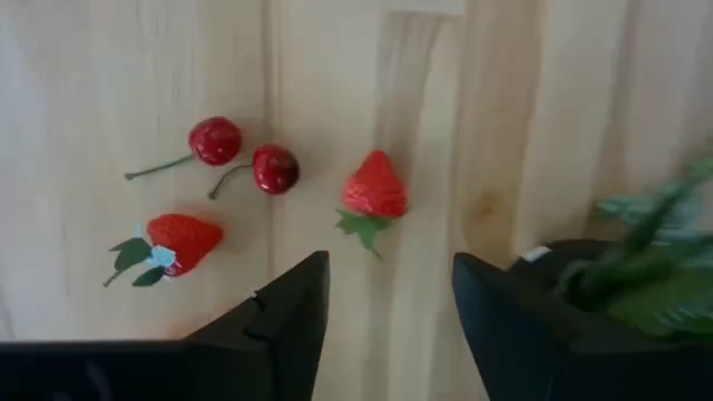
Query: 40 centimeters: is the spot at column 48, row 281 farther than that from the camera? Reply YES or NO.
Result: NO
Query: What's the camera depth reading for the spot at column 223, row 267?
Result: 20.2 centimeters.
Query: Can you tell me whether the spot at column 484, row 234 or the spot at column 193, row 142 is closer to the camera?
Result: Looks like the spot at column 193, row 142.
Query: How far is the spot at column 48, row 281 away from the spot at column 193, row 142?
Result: About 11.7 centimeters.
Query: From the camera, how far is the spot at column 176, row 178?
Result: 18.9 centimeters, roughly.
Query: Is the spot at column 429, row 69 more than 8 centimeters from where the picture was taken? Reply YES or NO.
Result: YES
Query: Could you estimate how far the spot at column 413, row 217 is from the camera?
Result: Looks like 20.6 centimeters.
